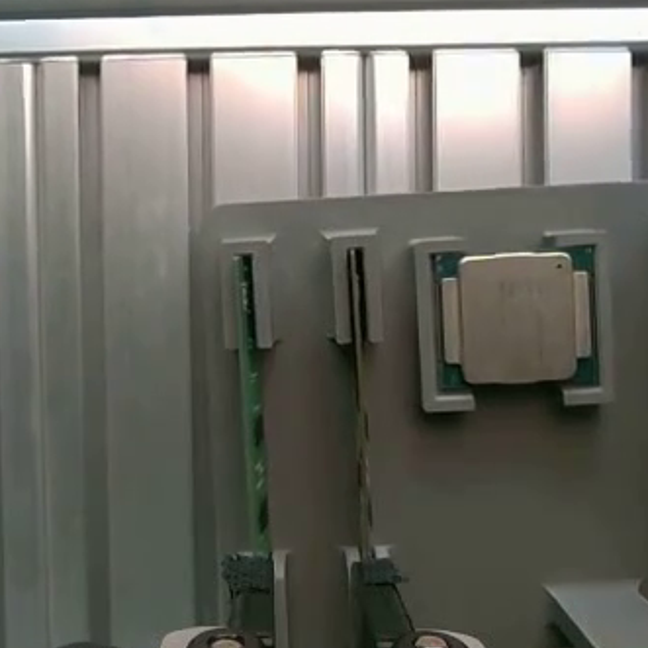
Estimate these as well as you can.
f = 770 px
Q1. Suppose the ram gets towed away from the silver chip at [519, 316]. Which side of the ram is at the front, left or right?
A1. left

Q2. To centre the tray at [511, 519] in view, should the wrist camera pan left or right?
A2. right

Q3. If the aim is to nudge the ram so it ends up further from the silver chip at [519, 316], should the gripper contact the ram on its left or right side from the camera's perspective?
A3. right

